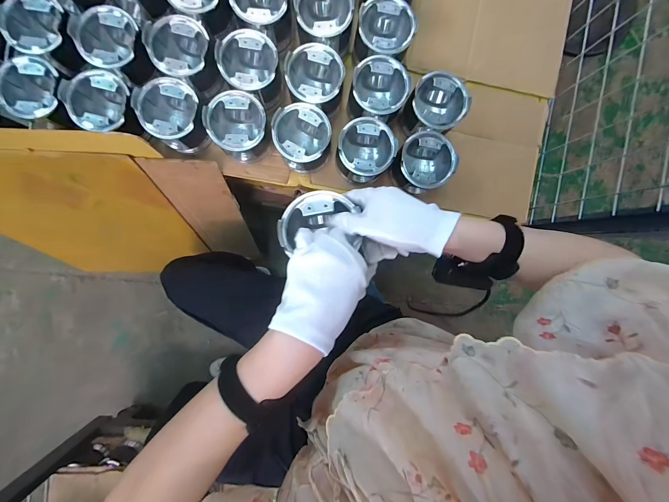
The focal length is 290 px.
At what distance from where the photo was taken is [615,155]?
1.543 ft

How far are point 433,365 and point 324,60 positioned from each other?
0.498 meters

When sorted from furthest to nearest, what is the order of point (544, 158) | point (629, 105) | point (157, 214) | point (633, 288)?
point (157, 214), point (544, 158), point (629, 105), point (633, 288)

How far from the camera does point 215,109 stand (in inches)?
19.74

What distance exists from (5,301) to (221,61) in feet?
4.200

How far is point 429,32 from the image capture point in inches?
23.36

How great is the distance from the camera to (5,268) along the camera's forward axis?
99.5 centimetres

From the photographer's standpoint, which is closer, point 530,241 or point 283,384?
point 283,384

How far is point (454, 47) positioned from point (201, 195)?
630mm

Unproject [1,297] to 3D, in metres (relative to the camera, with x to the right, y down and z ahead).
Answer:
(-1.217, 0.171, 1.047)

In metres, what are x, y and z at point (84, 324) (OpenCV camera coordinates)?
(-0.945, 0.276, 1.083)

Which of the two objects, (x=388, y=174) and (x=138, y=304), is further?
(x=138, y=304)

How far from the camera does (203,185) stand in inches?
23.64

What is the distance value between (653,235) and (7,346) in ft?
8.472

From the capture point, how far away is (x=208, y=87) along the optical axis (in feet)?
1.755

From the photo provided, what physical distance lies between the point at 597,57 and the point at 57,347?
1719mm

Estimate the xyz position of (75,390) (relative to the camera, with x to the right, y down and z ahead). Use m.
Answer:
(-1.058, 0.569, 1.171)

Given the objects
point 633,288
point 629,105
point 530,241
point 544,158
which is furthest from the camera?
point 544,158

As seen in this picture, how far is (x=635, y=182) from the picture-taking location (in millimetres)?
431

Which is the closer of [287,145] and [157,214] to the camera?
[287,145]

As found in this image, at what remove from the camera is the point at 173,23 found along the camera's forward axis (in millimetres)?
470

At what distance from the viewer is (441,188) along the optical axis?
589 millimetres

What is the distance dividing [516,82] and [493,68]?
69 millimetres
